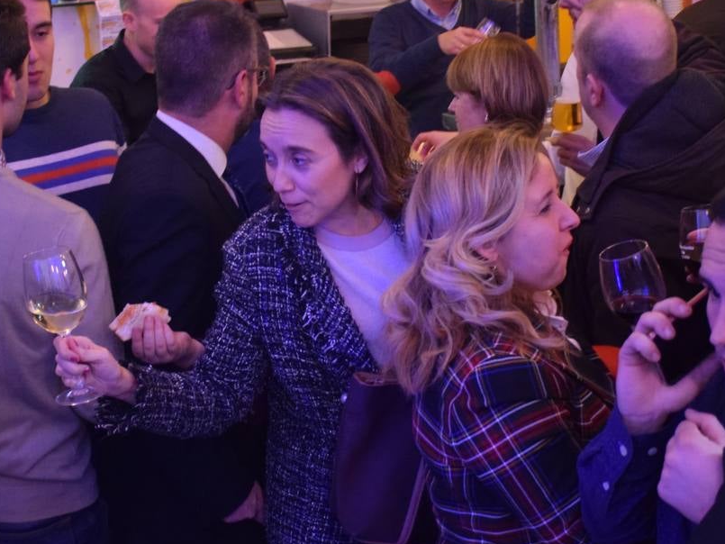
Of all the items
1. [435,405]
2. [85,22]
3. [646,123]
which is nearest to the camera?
[435,405]

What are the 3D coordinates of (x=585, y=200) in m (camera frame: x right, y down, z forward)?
(0.57, -0.18, 2.80)

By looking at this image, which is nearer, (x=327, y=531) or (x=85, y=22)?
(x=327, y=531)

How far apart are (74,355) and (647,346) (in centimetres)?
104

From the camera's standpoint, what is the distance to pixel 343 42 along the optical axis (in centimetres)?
570

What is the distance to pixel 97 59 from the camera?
4379 millimetres

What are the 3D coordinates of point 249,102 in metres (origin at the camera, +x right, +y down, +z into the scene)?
(-0.28, -0.43, 2.78)

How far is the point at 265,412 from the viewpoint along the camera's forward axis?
268 cm

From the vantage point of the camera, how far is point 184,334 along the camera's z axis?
2.24 meters

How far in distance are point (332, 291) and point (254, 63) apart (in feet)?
2.76

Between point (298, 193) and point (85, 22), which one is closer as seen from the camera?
point (298, 193)

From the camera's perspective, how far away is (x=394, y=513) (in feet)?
6.94

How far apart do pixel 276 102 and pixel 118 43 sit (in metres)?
2.35

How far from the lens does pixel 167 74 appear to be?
268 cm

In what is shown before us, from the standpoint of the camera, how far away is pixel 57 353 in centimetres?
214

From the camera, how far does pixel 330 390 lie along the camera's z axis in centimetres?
221

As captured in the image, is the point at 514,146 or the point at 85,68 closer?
the point at 514,146

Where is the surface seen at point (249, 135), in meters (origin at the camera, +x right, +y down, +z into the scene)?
(-0.33, -0.40, 3.22)

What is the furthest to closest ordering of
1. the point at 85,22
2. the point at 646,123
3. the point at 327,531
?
1. the point at 85,22
2. the point at 646,123
3. the point at 327,531

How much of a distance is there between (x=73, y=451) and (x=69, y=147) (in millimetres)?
1169

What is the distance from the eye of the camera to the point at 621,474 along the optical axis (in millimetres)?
1650

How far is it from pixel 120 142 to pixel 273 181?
1.49 metres

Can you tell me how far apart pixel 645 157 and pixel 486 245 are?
99cm
